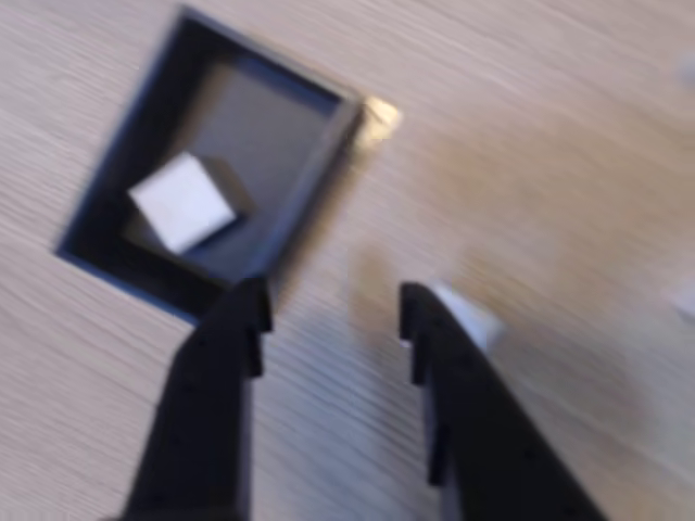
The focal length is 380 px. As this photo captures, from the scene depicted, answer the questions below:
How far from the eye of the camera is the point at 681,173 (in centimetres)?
15.8

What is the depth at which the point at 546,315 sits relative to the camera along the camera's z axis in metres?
0.166

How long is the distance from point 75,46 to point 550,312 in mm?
244

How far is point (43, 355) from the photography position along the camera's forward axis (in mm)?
180

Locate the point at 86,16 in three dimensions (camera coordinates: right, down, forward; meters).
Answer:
(-0.118, -0.114, 0.169)

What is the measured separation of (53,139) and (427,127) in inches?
6.67

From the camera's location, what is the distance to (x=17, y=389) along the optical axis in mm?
181

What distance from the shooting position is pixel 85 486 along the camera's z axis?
0.180 m

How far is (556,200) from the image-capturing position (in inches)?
6.40

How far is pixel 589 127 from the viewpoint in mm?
160

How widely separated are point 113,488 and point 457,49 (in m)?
0.255

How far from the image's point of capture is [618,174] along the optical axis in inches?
6.30

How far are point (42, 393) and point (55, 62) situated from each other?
0.512 ft

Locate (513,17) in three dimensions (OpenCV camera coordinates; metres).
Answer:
(0.071, -0.105, 0.160)
